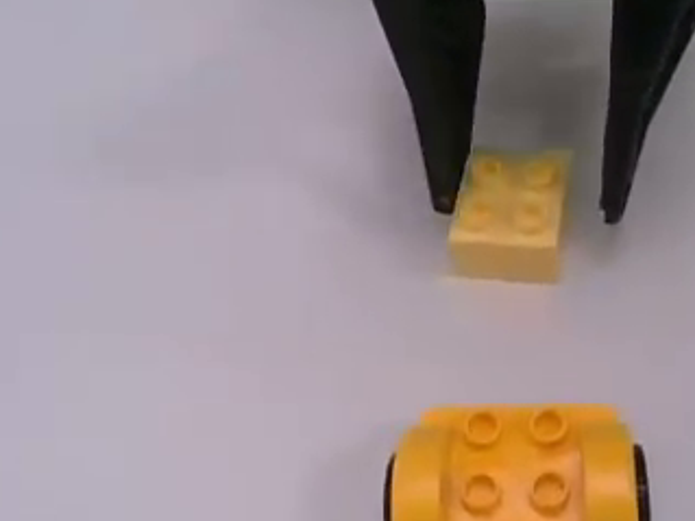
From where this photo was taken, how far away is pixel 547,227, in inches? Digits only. 9.7
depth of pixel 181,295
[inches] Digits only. 11.2
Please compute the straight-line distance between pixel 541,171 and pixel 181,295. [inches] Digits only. 4.8
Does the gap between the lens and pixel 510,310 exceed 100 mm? Yep
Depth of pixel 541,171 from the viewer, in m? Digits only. 0.255
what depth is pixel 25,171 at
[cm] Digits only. 33.8
